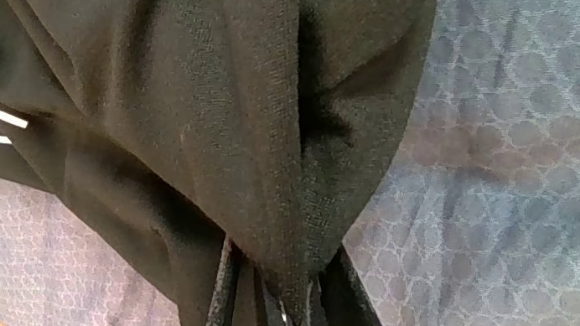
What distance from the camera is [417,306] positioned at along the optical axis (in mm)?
151

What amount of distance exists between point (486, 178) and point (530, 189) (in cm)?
1.0

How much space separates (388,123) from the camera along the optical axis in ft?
0.431

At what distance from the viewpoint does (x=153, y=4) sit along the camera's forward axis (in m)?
0.136

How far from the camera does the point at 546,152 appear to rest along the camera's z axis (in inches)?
5.19

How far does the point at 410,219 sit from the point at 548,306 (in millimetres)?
39

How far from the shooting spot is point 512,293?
13.8 centimetres

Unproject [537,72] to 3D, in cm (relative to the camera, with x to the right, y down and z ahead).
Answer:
(5.4, -2.0, 12.7)

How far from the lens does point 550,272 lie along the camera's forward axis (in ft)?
0.438

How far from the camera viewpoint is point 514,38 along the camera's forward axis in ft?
0.419

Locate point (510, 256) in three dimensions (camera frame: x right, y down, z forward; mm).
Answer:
(54, 23, 137)

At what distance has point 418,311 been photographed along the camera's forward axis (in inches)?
5.95

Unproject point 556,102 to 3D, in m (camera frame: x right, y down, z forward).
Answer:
(0.059, -0.013, 0.127)

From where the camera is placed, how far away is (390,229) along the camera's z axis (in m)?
0.153
